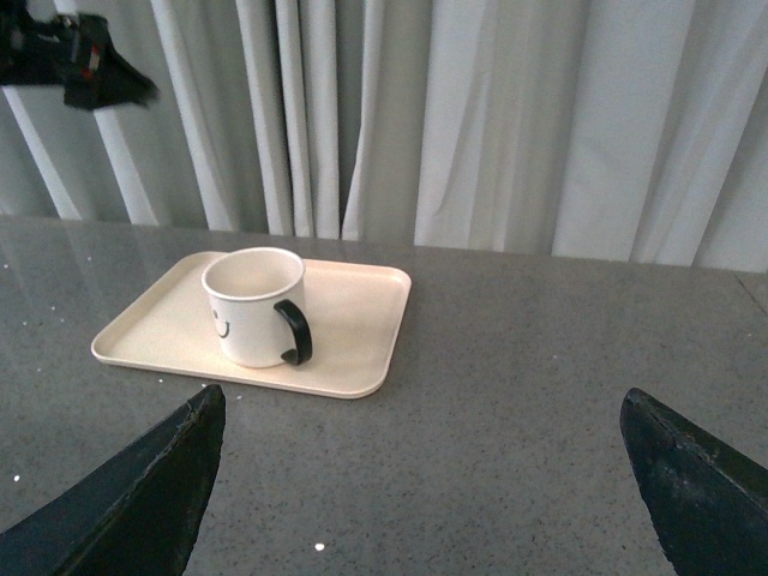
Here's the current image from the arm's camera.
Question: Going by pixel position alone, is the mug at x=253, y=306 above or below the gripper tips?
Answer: above

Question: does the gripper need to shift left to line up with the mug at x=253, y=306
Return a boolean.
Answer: true

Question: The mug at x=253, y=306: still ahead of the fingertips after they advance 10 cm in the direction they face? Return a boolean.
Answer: true

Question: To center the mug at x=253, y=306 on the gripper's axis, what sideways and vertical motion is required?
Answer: left by 12.4 cm / down by 15.1 cm

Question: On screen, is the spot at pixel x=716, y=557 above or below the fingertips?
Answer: below

